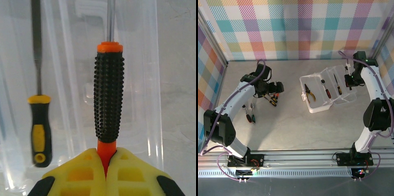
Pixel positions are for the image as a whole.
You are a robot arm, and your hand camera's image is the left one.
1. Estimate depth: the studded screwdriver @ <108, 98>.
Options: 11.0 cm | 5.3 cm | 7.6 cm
7.6 cm
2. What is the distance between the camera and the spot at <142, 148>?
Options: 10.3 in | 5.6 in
10.3 in
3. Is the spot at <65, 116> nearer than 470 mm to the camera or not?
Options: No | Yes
Yes
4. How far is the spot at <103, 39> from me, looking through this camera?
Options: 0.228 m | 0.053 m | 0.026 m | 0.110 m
0.228 m
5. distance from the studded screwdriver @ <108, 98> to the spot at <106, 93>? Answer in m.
0.003 m
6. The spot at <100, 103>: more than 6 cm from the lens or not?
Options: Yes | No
Yes
